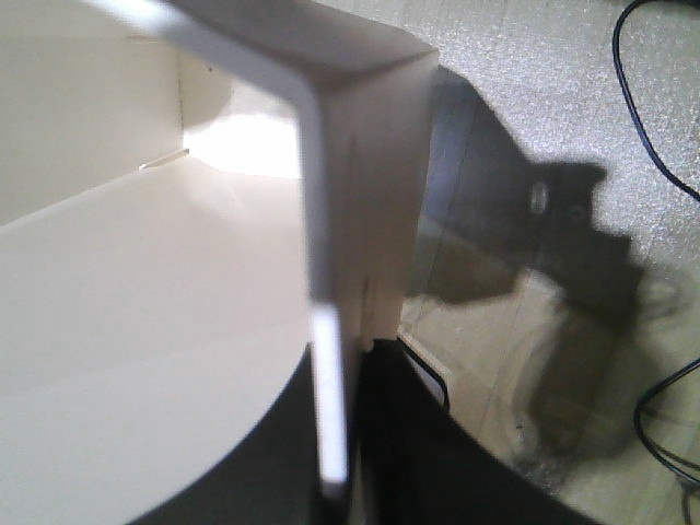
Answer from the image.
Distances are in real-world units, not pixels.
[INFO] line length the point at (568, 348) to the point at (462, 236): 0.202 m
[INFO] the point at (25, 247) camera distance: 0.372 m
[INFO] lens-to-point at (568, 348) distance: 0.725 m
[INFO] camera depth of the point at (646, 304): 0.678 m
